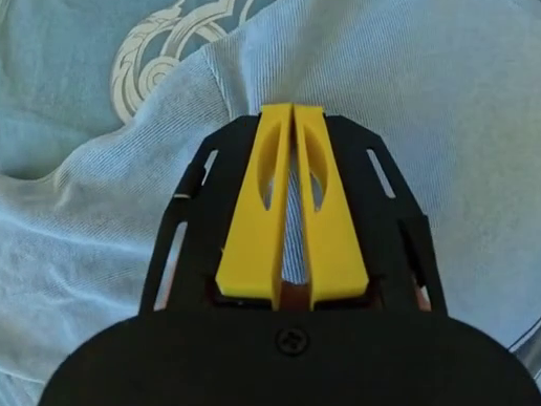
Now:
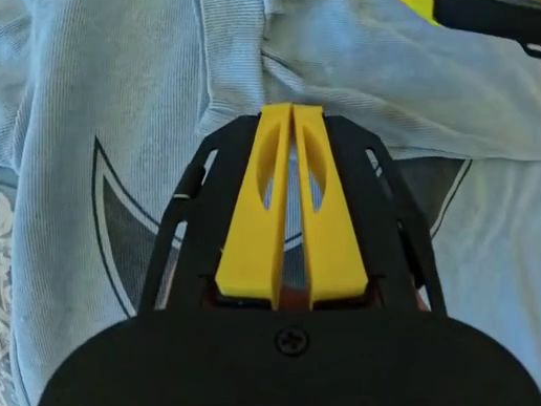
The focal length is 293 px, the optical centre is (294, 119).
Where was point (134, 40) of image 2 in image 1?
hidden
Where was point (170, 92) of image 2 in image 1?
hidden
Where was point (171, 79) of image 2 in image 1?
hidden
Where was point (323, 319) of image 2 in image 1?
on the gripper
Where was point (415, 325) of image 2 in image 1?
on the gripper
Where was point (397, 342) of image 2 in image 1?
on the gripper
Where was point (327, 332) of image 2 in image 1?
on the gripper
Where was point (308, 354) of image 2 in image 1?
on the gripper
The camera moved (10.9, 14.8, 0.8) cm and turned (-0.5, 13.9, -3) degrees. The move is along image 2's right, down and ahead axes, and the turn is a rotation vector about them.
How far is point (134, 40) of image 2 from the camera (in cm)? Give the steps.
Same point in image 1: hidden, so can't triangulate
Estimated depth ≈ 18.2 cm
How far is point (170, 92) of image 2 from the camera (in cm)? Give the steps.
Same point in image 1: hidden, so can't triangulate
Estimated depth ≈ 18.4 cm
